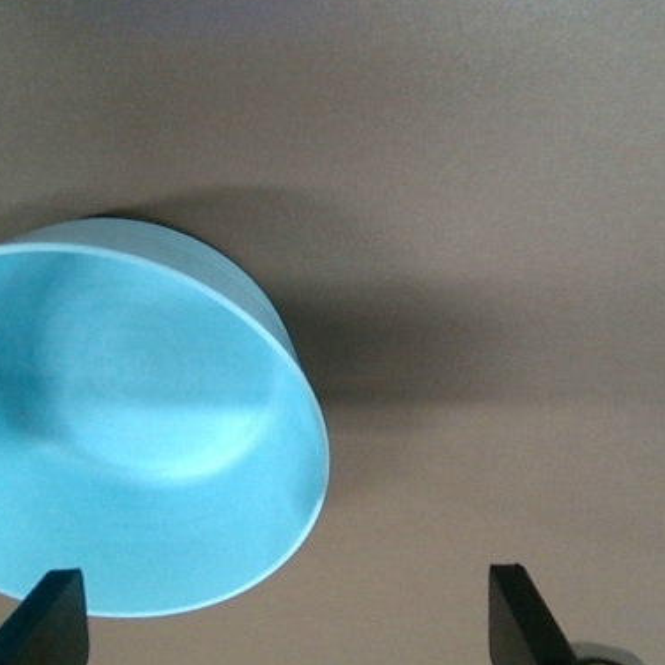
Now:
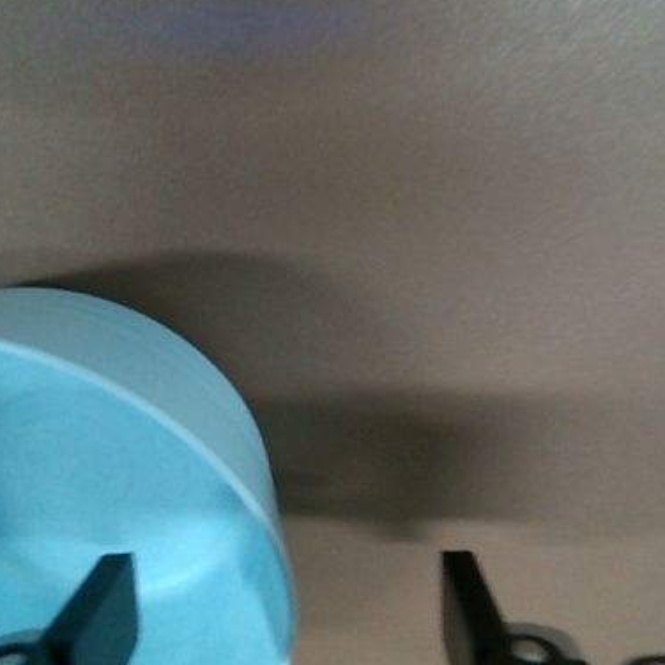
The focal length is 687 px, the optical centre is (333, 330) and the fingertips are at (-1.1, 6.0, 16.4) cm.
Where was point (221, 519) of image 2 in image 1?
[255, 409]
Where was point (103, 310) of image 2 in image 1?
[158, 232]
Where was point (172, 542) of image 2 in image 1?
[212, 432]
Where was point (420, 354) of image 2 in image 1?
[420, 263]
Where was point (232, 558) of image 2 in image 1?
[263, 443]
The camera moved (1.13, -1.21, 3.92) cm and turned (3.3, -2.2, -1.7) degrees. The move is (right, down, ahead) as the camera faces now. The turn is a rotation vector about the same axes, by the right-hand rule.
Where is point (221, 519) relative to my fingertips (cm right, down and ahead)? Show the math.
Same point in image 1: (255, 409)
Lens distortion: small
Corrected for the turn = (255, 409) rotated by (-3.3, 2.2, 1.7) degrees = (278, 447)
Parallax in y = 447 - 519 = -72 px
Pixels from centre = 447 - 330 = 117 px
Depth = (focal length * move down - pixels from centre * move ahead) / parallax = (687 * (-1.21) - 117 * 3.92) / (-72) = (-831.27 - 458.64) / (-72) = -1289.91 / (-72) = 17.9 cm
Right of the camera = (x - centre x) * depth / focal length = (221 - 333) * 17.9 / 687 = -2.9 cm
Down from the camera = (y - centre y) * depth / focal length = (519 - 330) * 17.9 / 687 = 4.9 cm
Offset = (right, down, depth) - fingertips = (-2.9, 4.9, 17.9) - (-1.1, 6.0, 16.4) = (-1.8, -1.1, 1.5) cm
Between the fingers? no
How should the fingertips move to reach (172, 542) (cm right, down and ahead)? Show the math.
Same point in image 1: (212, 432)
Lens distortion: small
Corrected for the turn = (212, 432) rotated by (-3.3, 2.2, 1.7) degrees = (234, 469)
Parallax in y = 469 - 542 = -73 px
Pixels from centre = 469 - 330 = 139 px
Depth = (focal length * move down - pixels from centre * move ahead) / parallax = (687 * (-1.21) - 139 * 3.92) / (-73) = (-831.27 - 544.88) / (-73) = -1376.15 / (-73) = 18.9 cm
Right of the camera = (x - centre x) * depth / focal length = (172 - 333) * 18.9 / 687 = -4.4 cm
Down from the camera = (y - centre y) * depth / focal length = (542 - 330) * 18.9 / 687 = 5.8 cm
Offset = (right, down, depth) - fingertips = (-4.4, 5.8, 18.9) - (-1.1, 6.0, 16.4) = (-3.3, -0.2, 2.5) cm
Between the fingers? no
